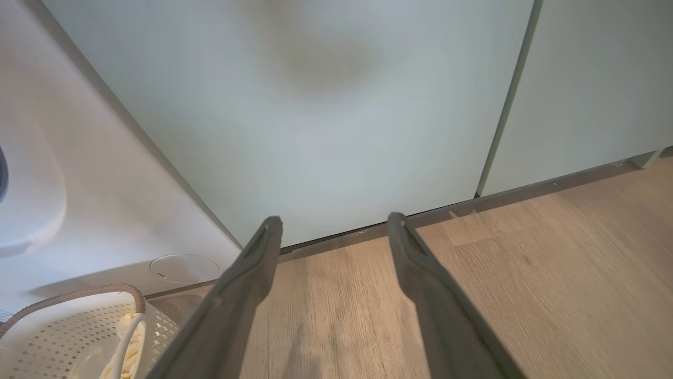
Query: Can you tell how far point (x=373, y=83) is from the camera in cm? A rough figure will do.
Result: Somewhere near 27 cm.
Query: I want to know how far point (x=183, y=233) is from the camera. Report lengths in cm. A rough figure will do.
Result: Close to 38 cm.
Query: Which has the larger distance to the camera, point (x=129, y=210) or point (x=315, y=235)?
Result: Point (x=315, y=235), by depth.
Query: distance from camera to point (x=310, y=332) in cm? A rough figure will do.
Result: That's 43 cm.
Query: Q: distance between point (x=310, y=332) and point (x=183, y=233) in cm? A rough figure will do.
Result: Best guess: 26 cm.
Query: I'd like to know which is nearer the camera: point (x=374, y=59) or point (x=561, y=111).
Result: The closer one is point (x=374, y=59).
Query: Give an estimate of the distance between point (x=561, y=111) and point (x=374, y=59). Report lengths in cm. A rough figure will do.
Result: Roughly 29 cm in a straight line.
